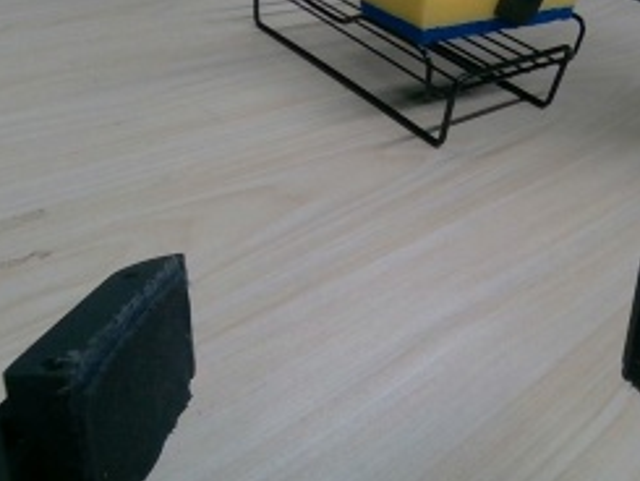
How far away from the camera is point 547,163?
32.4 cm

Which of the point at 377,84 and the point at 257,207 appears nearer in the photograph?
the point at 257,207

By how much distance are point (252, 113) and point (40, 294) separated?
162mm

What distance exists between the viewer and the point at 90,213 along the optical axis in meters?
0.260

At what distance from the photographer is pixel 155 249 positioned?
0.245 meters

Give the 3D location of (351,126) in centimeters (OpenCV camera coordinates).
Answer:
(1.9, -6.7, 33.4)

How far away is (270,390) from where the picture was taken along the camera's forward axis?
0.197 metres

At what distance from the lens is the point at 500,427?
192 millimetres

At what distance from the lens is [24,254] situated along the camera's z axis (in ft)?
0.780

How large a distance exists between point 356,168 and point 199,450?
0.171 meters

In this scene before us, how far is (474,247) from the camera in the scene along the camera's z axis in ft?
0.863

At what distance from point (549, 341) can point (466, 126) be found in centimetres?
16.7

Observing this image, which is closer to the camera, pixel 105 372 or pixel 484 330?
pixel 105 372

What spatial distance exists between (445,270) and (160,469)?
140 mm

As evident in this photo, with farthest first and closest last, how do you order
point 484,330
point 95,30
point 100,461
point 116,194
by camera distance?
point 95,30
point 116,194
point 484,330
point 100,461

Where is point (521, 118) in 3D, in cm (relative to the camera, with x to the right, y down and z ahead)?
(13.1, -7.9, 36.1)

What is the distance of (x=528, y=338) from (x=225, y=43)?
0.966ft

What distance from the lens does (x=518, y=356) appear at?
0.216 metres

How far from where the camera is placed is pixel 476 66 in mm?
410

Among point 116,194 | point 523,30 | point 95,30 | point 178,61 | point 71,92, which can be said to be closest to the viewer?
point 116,194

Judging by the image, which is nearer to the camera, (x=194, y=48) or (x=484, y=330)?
(x=484, y=330)

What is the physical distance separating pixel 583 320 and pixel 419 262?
0.244 ft

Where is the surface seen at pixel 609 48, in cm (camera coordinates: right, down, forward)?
(24.8, -16.4, 46.8)
